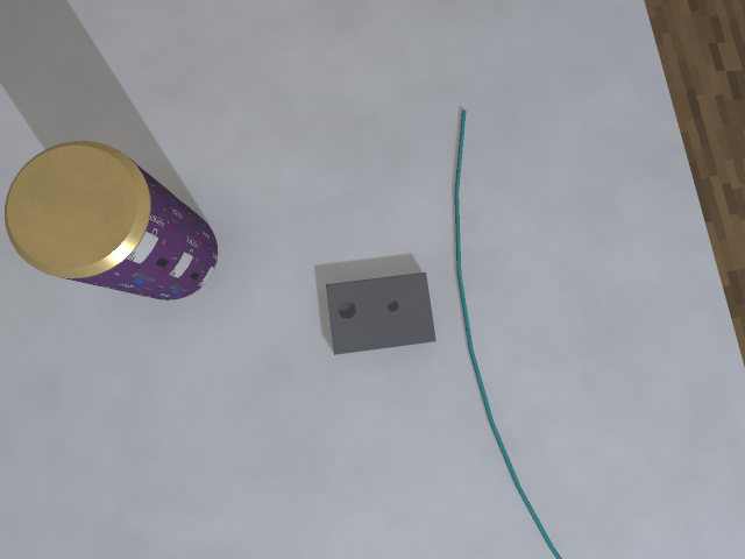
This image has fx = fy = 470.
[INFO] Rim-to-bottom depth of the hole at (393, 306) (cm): 0.3cm
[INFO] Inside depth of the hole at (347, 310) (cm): 0.4cm
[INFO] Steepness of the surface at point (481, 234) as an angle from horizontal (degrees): 0°
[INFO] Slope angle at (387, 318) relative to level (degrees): 1°
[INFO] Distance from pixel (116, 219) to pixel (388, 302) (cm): 17.6cm
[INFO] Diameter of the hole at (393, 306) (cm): 0.8cm
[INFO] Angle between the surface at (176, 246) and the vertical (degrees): 0°
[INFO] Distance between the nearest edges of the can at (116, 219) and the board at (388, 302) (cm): 7.9cm
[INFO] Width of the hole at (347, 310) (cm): 1.2cm
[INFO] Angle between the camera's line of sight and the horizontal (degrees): 82°
